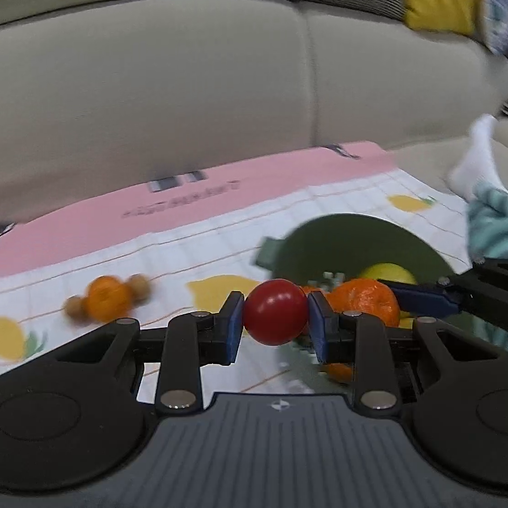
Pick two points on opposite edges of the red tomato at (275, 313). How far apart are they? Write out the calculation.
Physical size: about 2.8 cm
Edges: (275, 279), (275, 345)
Size in the image = 345 - 279 = 66 px
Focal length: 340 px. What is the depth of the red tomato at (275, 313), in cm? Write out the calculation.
Distance = focal length * physical size / size in the image = 340 * 2.8 / 66 = 14.4 cm
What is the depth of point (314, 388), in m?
0.22
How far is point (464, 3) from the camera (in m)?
0.72
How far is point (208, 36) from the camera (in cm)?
46.9
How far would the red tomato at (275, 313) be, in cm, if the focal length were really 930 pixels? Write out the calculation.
Distance = focal length * physical size / size in the image = 930 * 2.8 / 66 = 39.5 cm
